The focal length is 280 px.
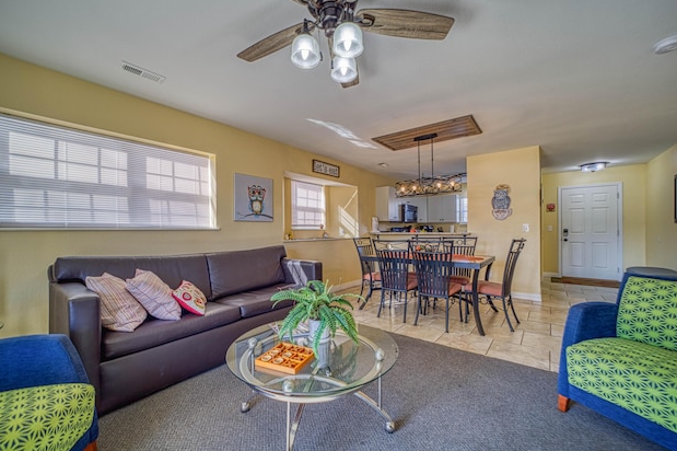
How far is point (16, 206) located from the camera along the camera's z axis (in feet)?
7.00

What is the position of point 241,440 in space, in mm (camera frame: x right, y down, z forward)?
(-522, 1151, 1477)

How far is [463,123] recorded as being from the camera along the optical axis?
3415 mm

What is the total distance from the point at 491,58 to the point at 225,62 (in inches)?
80.6

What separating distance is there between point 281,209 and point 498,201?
3555 millimetres

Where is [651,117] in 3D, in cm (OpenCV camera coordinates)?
(360, -124, 330)

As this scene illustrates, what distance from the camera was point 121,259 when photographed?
236 cm

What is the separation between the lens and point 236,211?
11.8 feet

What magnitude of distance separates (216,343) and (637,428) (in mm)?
2589

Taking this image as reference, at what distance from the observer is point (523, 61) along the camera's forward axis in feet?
7.22

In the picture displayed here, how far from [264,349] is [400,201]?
5733 mm

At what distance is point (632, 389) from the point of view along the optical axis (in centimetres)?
135

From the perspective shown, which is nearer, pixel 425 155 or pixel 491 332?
pixel 491 332

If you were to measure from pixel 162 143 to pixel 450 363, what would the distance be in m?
3.49

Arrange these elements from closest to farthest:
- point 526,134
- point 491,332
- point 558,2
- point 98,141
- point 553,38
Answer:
1. point 558,2
2. point 553,38
3. point 98,141
4. point 491,332
5. point 526,134

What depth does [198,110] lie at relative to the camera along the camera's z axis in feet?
10.0

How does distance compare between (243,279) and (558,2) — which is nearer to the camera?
(558,2)

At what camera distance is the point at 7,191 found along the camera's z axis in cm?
209

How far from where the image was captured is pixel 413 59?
85.6 inches

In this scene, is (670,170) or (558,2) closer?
(558,2)

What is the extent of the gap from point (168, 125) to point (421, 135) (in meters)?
3.07

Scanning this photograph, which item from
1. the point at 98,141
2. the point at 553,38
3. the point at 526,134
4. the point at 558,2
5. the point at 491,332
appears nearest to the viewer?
the point at 558,2

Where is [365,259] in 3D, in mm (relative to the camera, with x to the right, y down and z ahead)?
(378, 485, 3914)
